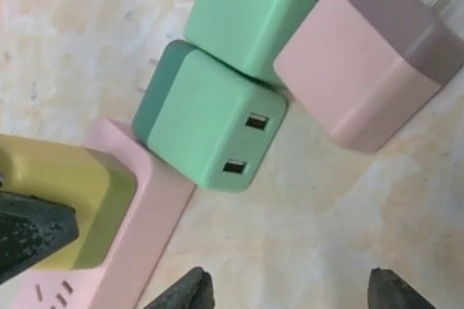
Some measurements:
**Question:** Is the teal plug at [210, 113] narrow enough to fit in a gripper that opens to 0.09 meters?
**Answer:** Yes.

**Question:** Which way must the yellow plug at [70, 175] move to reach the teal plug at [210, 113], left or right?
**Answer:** Right.

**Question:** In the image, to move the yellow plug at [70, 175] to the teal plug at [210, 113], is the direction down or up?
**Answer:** Up.

